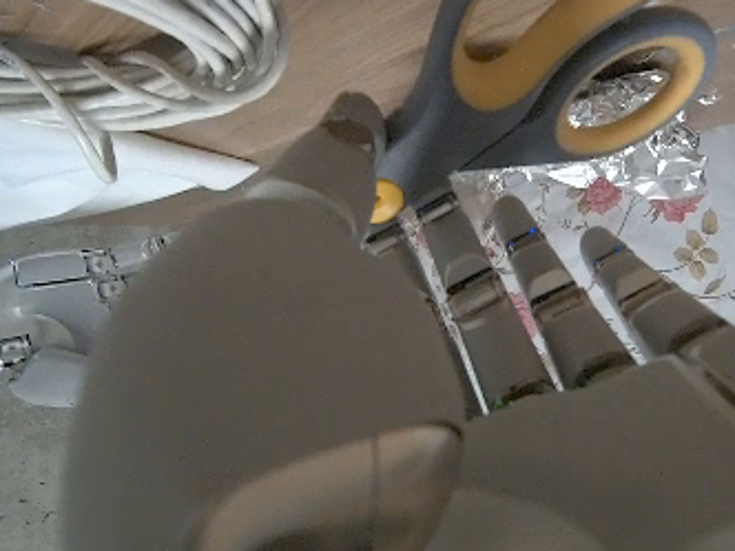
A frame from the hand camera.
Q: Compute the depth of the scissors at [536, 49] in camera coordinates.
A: about 11.5 cm
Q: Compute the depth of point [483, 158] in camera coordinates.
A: about 13.4 cm
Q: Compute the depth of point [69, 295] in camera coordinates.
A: about 46.6 cm
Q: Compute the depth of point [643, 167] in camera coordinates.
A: about 33.0 cm
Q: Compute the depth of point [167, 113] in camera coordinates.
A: about 25.7 cm
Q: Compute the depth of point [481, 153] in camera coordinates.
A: about 13.3 cm
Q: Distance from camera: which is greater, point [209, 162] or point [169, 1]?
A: point [209, 162]
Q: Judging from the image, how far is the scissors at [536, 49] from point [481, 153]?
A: about 2.8 cm
